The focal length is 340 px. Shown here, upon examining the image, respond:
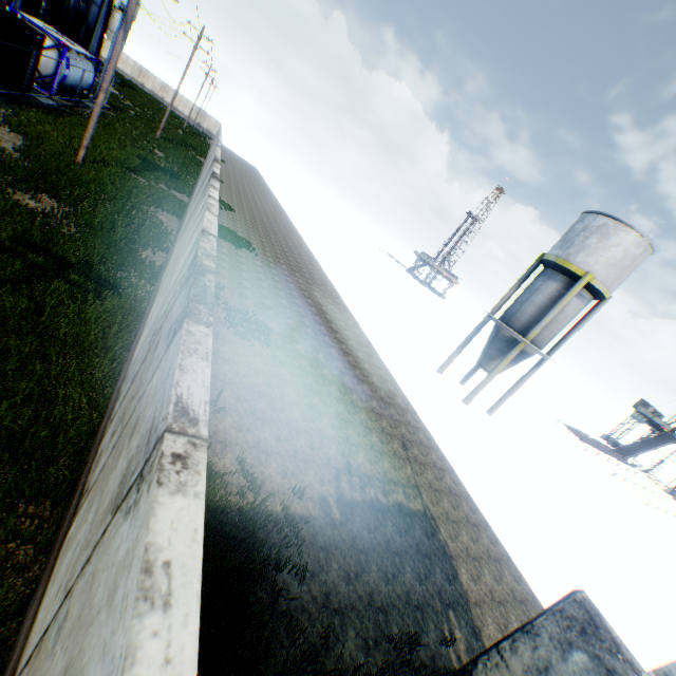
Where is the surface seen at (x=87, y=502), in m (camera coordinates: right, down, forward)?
(-2.37, 1.55, 3.19)

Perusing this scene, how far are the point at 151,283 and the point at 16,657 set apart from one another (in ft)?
29.3

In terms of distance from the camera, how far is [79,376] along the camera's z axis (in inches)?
227

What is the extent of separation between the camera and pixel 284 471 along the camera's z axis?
734 cm

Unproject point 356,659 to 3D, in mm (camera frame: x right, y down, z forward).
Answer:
(280, 4866, 5113)

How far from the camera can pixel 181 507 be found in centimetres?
140

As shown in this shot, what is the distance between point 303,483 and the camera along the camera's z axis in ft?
24.3

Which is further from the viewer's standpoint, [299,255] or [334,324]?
[299,255]

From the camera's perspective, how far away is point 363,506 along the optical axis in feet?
26.1

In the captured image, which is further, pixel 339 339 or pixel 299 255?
pixel 299 255

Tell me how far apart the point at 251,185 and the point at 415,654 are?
51.7 metres

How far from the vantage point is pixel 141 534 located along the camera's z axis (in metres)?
1.31

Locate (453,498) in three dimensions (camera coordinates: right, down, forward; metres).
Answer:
(3.68, 5.10, 10.77)

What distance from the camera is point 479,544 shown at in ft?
31.2

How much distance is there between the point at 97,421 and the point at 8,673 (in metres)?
3.46

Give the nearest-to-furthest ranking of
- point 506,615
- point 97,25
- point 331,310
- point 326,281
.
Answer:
point 506,615
point 331,310
point 326,281
point 97,25

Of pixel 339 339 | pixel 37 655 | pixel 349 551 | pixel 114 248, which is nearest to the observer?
pixel 37 655

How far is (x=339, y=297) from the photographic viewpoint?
24.0 m

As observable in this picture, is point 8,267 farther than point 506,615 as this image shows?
No

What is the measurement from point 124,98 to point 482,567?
5531 centimetres

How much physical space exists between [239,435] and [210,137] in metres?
78.5

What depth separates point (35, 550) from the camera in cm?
376

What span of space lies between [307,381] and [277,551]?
20.3 ft
